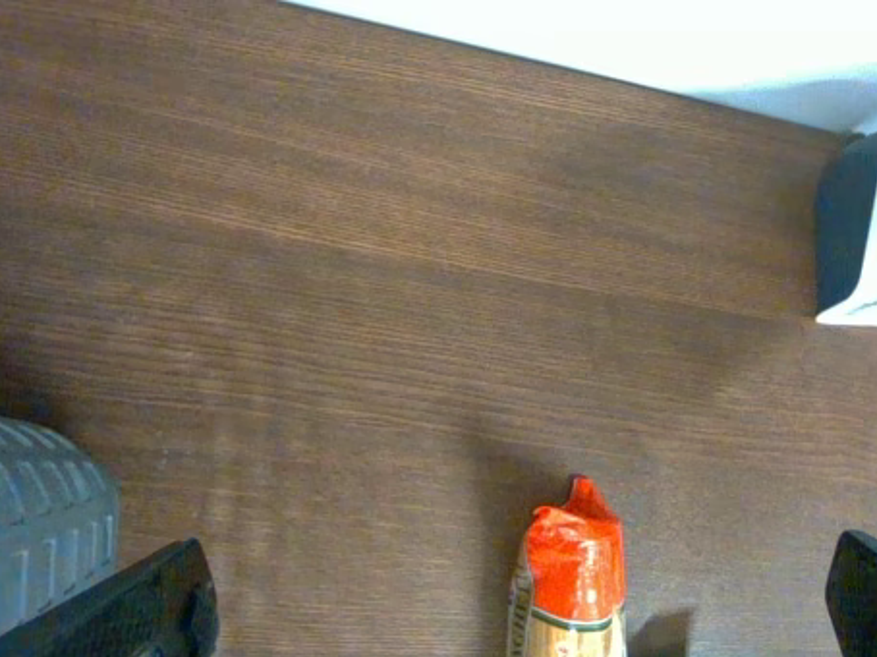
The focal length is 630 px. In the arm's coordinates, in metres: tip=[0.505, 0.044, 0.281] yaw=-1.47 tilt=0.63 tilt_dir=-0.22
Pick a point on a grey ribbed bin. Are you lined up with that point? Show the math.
Grey ribbed bin: pixel (10, 495)
Where the gripper would land if lowered vertically: (415, 469)
Gap right in the picture ~ -0.156 m
Gap up in the picture ~ -0.004 m
Picture right, in the arm's axes = (cos(yaw), sin(yaw)) = (cos(-1.47), sin(-1.47)) = (0.101, -0.995)
Picture up, in the arm's axes = (-sin(yaw), cos(yaw)) = (0.995, 0.101)
Move = gap right * picture right + gap up * picture up = -0.156 * (0.101, -0.995) + (-0.004) * (0.995, 0.101) = (-0.020, 0.155) m
New position = tip + move = (0.505, 0.044) + (-0.020, 0.155) = (0.485, 0.199) m
Length of the move = sqrt((-0.020)**2 + 0.155**2) = 0.156 m
Lined up (within 0.02 m)? 0.156 >= 0.02, so no
